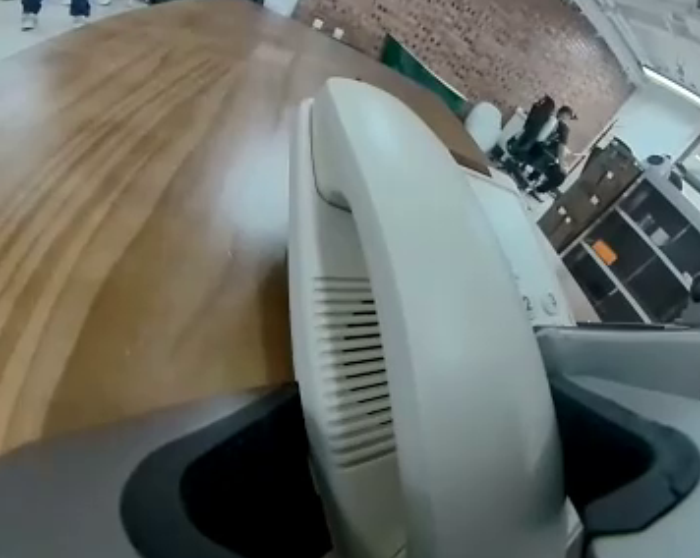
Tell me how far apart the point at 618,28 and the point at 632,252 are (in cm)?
370.3

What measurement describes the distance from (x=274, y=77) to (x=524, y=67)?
4114mm

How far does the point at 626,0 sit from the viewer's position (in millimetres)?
1335

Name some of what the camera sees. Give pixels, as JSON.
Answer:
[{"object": "handset", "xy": [411, 315]}]

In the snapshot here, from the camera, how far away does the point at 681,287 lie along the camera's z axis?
3.106 feet

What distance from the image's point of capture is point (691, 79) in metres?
1.606

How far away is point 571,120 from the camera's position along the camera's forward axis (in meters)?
2.730

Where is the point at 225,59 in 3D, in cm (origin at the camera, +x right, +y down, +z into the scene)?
(-15.5, -23.6, 28.1)

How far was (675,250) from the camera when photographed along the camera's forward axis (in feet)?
3.165

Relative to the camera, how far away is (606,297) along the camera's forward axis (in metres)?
1.325

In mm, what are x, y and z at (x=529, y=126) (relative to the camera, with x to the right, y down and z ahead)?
(2060, -1781, 2728)

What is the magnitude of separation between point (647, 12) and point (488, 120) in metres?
2.310

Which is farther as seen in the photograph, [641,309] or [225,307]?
[641,309]

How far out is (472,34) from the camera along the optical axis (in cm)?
248.3

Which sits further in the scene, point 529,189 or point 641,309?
point 529,189

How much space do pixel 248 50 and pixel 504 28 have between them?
12.528ft

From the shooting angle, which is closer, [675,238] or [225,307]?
[225,307]

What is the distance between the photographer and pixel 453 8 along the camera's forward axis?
2.283 metres
